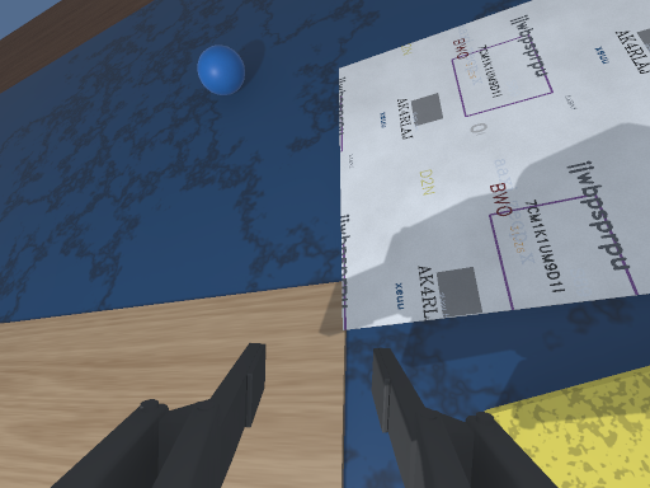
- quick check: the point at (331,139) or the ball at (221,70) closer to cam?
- the point at (331,139)
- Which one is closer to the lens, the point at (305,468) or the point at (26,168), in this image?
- the point at (305,468)
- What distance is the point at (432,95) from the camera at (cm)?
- 25.8 centimetres
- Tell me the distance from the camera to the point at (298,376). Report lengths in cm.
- 20.2 centimetres
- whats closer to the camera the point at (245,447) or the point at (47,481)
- the point at (245,447)
